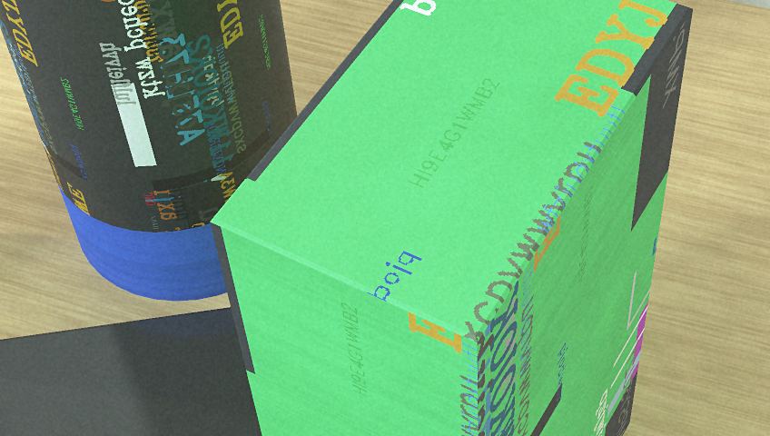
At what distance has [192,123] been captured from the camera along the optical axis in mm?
440

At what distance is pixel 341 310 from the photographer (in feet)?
0.95

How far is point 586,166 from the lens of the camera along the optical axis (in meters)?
0.29

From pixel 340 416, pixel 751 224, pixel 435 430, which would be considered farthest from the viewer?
pixel 751 224

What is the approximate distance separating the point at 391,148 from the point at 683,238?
0.24 meters

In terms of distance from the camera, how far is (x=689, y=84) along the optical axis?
0.56 m

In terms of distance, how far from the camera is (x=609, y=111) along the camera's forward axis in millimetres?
304

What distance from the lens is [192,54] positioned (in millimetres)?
420

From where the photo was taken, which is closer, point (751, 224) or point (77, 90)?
point (77, 90)

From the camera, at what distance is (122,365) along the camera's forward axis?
1.583 feet

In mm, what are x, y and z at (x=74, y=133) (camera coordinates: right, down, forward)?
(-97, -26, 446)

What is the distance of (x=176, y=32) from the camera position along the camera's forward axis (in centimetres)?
41.1

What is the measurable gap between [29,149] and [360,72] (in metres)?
0.28

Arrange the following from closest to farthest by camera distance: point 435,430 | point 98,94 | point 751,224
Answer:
point 435,430, point 98,94, point 751,224

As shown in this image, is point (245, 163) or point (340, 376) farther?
point (245, 163)

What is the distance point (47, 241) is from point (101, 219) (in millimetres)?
57

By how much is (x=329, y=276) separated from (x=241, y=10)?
0.16 metres

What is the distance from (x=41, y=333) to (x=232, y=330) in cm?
6.7

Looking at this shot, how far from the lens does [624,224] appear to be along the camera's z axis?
0.34m

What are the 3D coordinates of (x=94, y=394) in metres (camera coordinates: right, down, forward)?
(-0.097, 0.059, 0.476)

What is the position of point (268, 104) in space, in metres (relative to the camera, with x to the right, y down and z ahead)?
(-0.038, -0.037, 0.462)

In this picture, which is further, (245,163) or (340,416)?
(245,163)

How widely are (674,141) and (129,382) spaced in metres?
0.22
